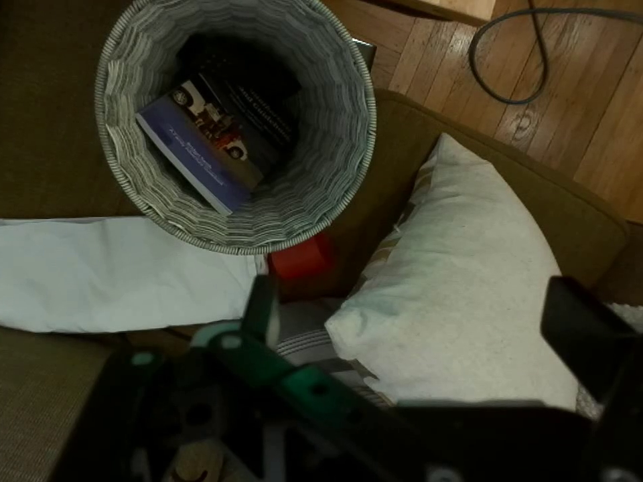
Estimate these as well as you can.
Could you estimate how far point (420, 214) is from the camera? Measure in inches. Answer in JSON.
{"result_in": 27.4}
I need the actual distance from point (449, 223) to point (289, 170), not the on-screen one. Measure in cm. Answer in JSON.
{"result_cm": 23.1}
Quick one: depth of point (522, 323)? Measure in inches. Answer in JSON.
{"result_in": 22.8}
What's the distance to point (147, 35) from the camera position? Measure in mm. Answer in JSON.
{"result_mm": 506}
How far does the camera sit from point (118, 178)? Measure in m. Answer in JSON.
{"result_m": 0.487}
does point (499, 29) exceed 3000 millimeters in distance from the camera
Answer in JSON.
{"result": false}
